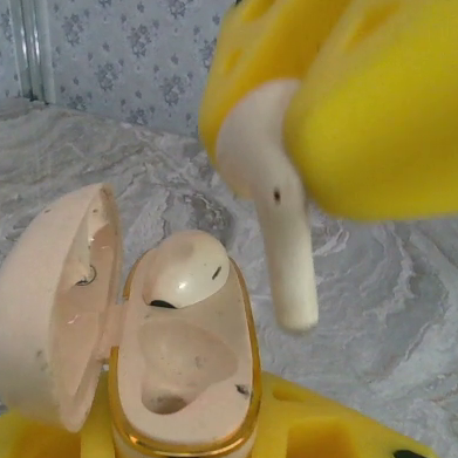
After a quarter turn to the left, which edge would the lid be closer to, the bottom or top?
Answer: bottom
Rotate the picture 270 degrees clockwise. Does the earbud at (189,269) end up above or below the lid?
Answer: above
